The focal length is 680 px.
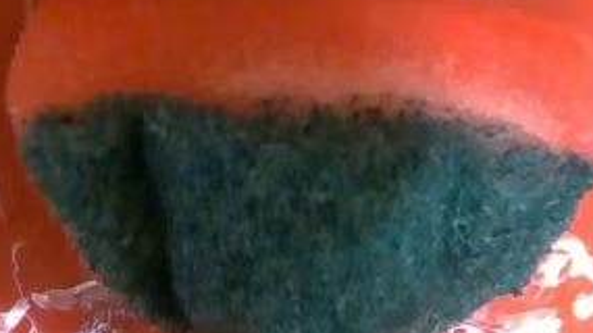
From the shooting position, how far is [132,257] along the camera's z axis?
0.277 ft

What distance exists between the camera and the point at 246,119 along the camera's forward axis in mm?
79

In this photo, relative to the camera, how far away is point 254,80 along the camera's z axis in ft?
0.256

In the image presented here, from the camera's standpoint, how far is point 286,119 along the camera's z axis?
0.078m
